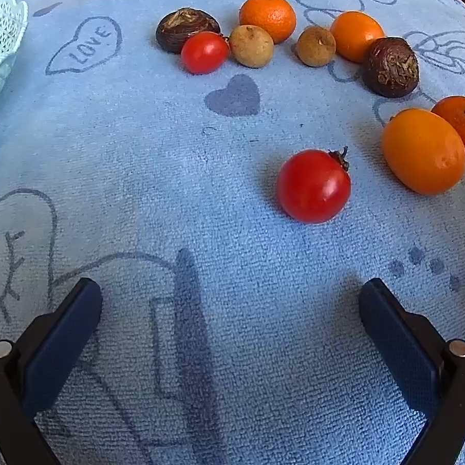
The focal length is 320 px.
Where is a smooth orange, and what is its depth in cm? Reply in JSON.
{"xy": [424, 152], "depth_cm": 11.7}
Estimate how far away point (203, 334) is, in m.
0.100
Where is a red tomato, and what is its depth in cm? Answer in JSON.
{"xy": [313, 183], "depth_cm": 11.3}
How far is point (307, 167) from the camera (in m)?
0.115
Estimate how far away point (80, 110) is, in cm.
16.2
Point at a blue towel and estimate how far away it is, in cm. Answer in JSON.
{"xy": [230, 389], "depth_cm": 8.8}
